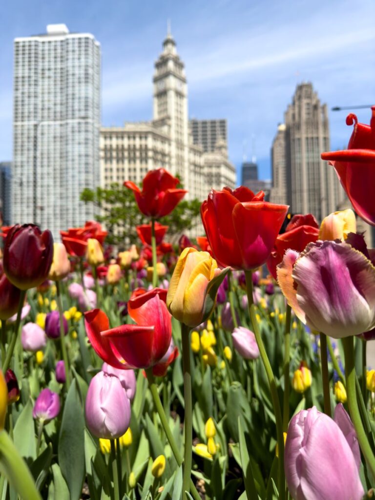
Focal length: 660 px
Would the red tulip near (241,227) go between two walls 0.1 meters apart? Write 1 for yes and 0 for no.
Answer: 1
Tell me the actual length of the yellow tulip near (191,286).
Answer: Around 0.063 meters
What depth would a depth sensor at the camera report for the red tulip near (241,227)?
Answer: Around 0.577 meters
